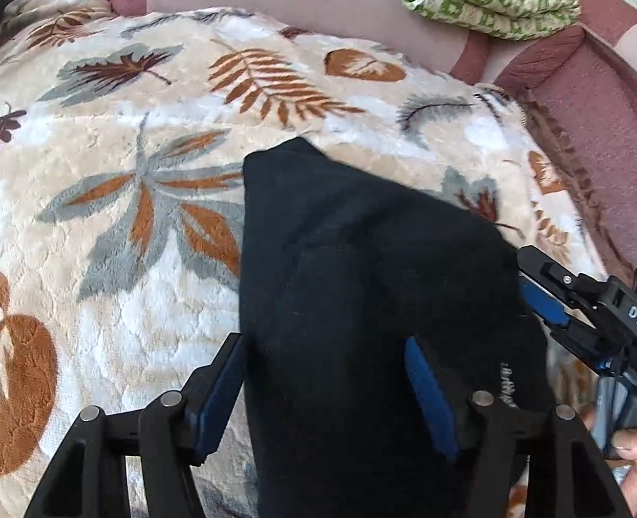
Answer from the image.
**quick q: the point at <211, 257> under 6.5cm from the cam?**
no

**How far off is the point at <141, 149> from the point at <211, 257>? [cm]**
approx. 10.3cm

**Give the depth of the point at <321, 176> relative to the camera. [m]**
approx. 0.162m

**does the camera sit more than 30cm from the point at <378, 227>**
no

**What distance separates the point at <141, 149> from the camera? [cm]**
approx. 17.8cm

